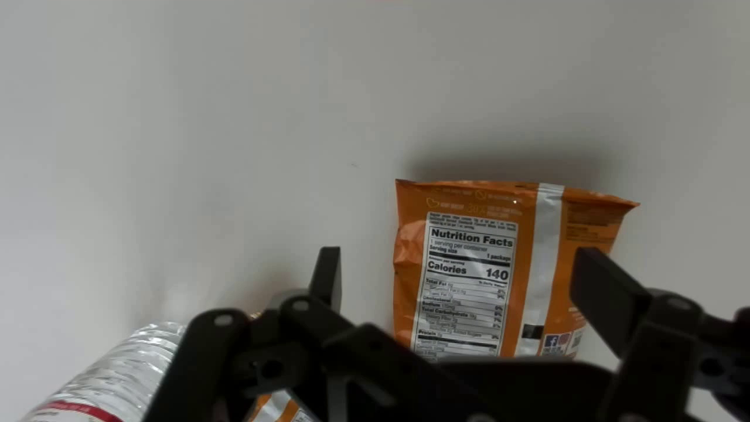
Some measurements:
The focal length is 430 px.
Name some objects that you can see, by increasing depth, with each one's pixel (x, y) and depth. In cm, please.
clear plastic water bottle: [120, 385]; 20.7 cm
orange snack bag: [481, 268]; 25.7 cm

